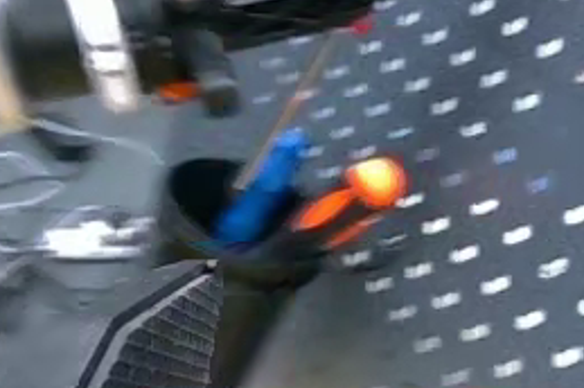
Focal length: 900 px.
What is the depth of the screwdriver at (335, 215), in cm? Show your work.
Actual span: about 6.0 cm
Edge pixels: (291, 253), (398, 164)
Span in pixels = sqrt((398 - 291)^2 + (253 - 164)^2) = 139 px
Distance = focal length * actual span / span in pixels = 900 * 6.0 / 139 = 38.8 cm
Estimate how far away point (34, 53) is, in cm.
28.4
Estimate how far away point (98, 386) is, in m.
0.072
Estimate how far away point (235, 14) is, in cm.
29.3
